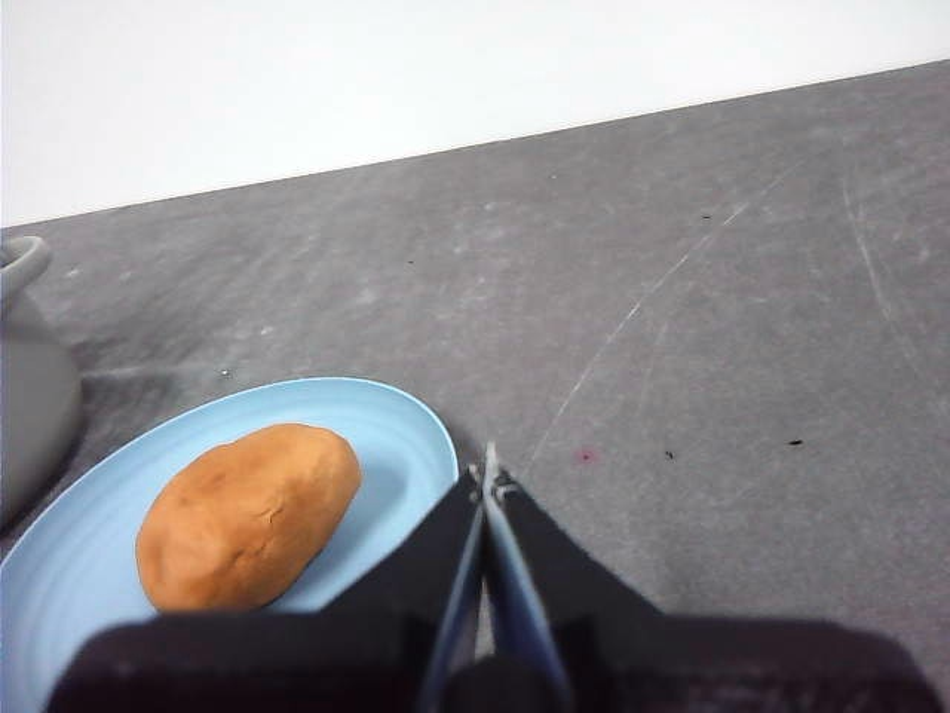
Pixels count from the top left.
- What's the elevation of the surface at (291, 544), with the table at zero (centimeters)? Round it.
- Approx. 3 centimetres
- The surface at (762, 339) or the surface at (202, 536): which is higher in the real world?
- The surface at (202, 536)
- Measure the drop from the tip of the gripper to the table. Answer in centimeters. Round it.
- Approx. 12 centimetres
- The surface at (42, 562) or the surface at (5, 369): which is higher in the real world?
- The surface at (5, 369)
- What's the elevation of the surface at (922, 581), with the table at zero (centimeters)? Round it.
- Approx. 0 centimetres
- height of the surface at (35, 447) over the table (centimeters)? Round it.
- Approx. 4 centimetres
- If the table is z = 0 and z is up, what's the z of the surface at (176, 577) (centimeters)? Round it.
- Approx. 4 centimetres
